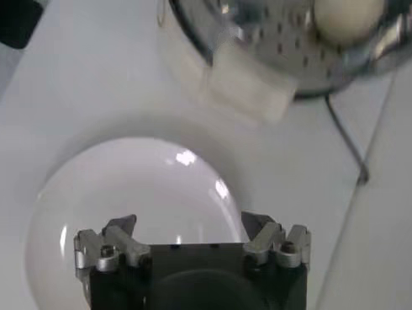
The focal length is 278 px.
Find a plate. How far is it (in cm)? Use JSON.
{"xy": [139, 193], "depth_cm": 42.4}
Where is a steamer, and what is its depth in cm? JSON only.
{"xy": [307, 50], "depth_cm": 32.6}
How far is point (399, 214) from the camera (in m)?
0.503
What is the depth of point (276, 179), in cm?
47.2
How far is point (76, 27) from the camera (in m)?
0.422
